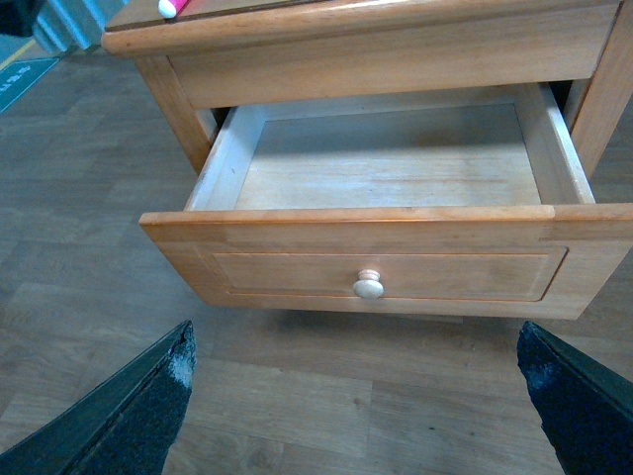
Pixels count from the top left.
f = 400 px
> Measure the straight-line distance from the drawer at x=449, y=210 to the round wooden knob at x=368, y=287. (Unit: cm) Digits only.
9.7
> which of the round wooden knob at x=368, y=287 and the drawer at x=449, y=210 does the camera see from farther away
round wooden knob
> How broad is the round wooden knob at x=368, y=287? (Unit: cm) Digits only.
2.2
